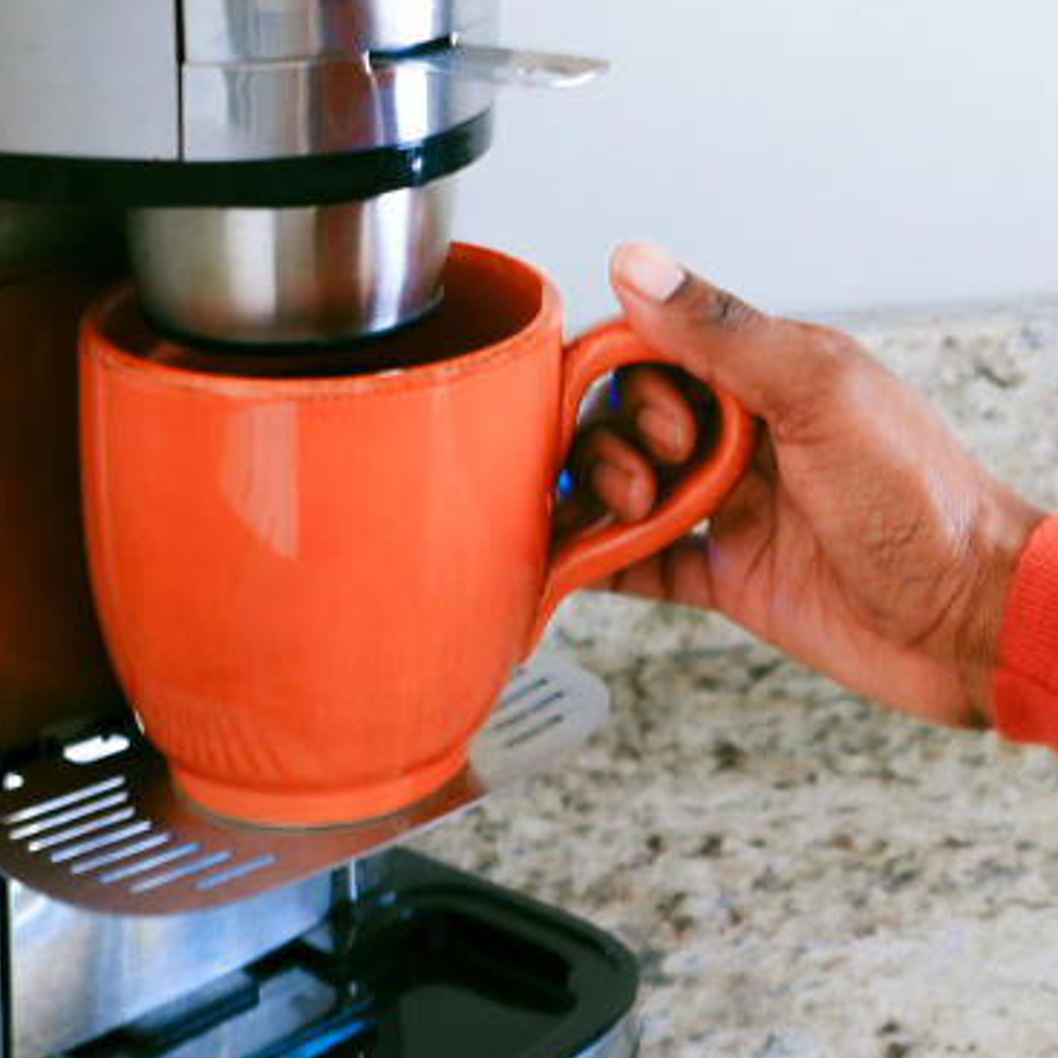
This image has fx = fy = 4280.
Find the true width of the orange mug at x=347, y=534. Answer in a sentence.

It's about 10.5 centimeters across.

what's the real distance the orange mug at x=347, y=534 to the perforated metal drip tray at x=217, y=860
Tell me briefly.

Straight line: 8.3 centimeters.

